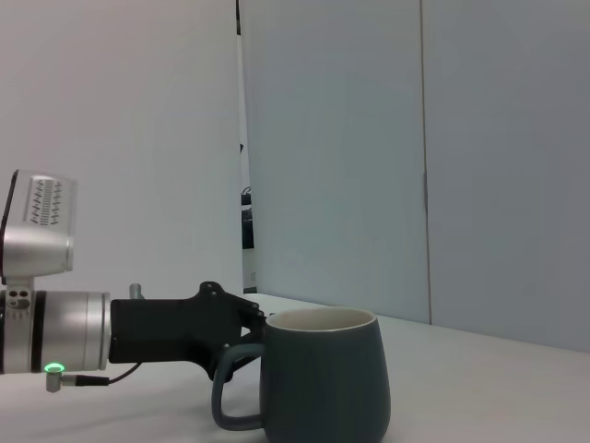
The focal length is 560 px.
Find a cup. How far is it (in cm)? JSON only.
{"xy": [323, 382], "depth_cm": 36.1}
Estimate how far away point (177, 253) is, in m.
0.920
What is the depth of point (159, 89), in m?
0.892
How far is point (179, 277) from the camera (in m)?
0.923
